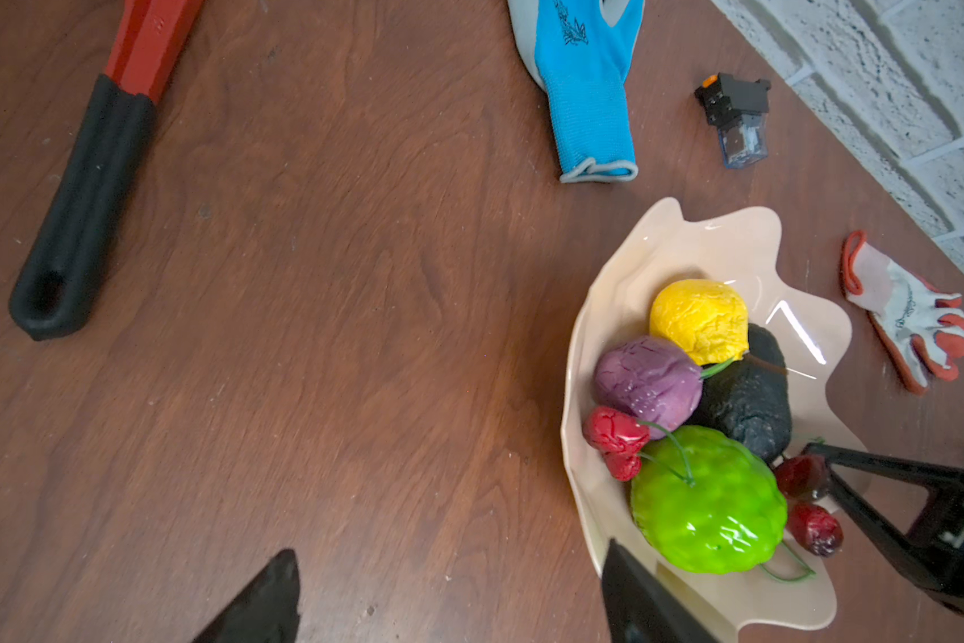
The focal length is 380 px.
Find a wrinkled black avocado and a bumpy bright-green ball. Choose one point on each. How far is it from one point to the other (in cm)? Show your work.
Wrinkled black avocado: at (744, 407), depth ≈ 24.5 cm
Bumpy bright-green ball: at (714, 526), depth ≈ 20.1 cm
Gap across the image ≈ 7.1 cm
Depth gap = 24.5 - 20.1 = 4.4 cm
Distance = √(gap across the image² + depth gap²) = √(7.1² + 4.4²) = 8.4 cm
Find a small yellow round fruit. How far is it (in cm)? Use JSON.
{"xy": [698, 310], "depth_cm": 23.6}
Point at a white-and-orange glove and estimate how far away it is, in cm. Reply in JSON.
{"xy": [869, 282], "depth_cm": 41.5}
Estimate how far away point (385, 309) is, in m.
0.221
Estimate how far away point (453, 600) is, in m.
0.219
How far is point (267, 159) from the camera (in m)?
0.206
